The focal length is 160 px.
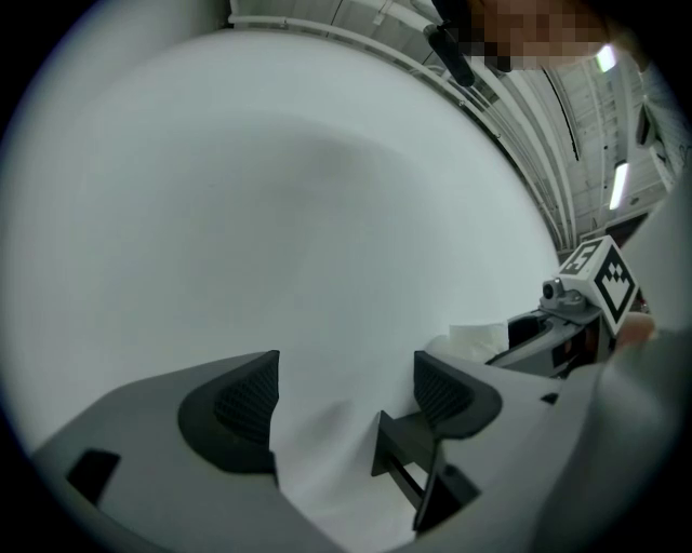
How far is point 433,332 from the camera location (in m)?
0.166

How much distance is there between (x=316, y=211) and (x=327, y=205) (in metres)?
0.013

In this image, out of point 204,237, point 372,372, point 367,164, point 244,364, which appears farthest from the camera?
point 367,164

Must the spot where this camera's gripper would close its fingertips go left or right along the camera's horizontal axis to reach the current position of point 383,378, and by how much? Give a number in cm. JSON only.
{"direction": "right", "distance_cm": 2.5}

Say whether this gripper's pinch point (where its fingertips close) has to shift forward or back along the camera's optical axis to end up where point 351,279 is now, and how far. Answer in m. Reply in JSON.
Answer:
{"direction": "forward", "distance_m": 0.033}

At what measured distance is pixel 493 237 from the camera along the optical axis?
0.287m

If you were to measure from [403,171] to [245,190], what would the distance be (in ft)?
0.670

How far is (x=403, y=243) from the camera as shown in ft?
0.570

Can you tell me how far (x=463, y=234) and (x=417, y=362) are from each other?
0.797ft

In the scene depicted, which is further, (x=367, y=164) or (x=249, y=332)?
(x=367, y=164)

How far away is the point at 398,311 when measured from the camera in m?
0.154

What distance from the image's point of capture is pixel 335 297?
0.440 feet

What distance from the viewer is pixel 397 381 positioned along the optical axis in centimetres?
13.9

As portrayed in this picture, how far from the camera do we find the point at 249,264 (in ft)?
0.372

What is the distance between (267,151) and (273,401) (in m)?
0.211

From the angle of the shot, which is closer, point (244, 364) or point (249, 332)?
point (244, 364)

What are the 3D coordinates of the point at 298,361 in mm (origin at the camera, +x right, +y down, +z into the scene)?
(-37, 66, 113)

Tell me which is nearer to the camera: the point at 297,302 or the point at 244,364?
the point at 244,364

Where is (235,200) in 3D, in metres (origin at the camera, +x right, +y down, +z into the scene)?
(-0.097, -0.065, 0.117)

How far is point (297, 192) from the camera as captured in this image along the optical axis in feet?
0.457

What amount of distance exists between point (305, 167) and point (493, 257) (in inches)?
14.44

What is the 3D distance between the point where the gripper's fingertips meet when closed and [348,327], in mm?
26

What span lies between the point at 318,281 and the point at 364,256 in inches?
1.98

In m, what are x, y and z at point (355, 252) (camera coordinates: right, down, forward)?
(0.007, -0.021, 0.149)

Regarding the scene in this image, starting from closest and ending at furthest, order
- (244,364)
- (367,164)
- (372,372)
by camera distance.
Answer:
(244,364), (372,372), (367,164)

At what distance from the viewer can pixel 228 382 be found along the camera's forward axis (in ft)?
0.142

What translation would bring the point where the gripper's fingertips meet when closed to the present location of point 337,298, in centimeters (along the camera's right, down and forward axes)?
(-1.6, -3.4, 2.5)
